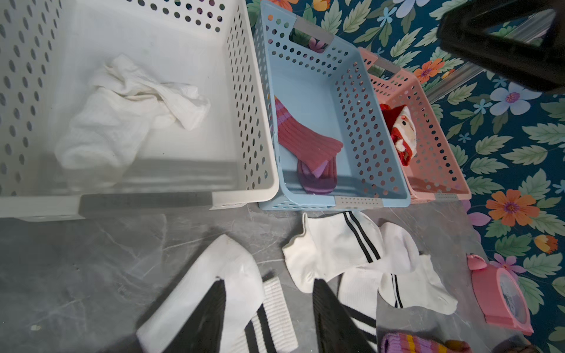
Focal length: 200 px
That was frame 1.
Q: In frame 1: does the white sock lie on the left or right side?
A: Right.
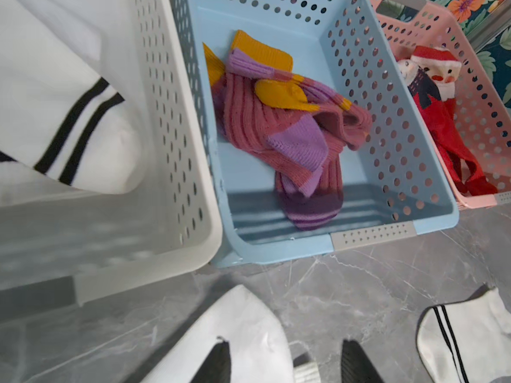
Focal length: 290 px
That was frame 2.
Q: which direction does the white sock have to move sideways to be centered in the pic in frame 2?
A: Left.
